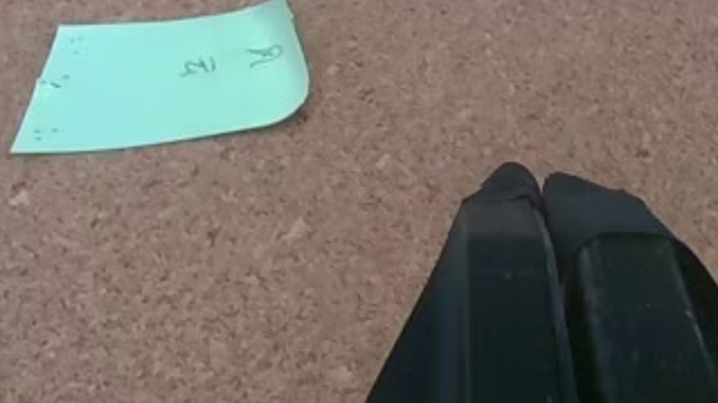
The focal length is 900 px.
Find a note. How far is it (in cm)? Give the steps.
Position in the image: (174, 68)
Edges: (22, 124), (299, 30)
Span in pixels = sqrt((299 - 22)^2 + (124 - 30)^2) = 293 px
True span: about 6.8 cm
Distance from the camera = focal length * true span / span in pixels = 900 * 6.8 / 293 = 20.9 cm
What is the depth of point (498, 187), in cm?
9.2
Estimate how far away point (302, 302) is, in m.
0.164
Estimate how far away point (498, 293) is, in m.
0.069
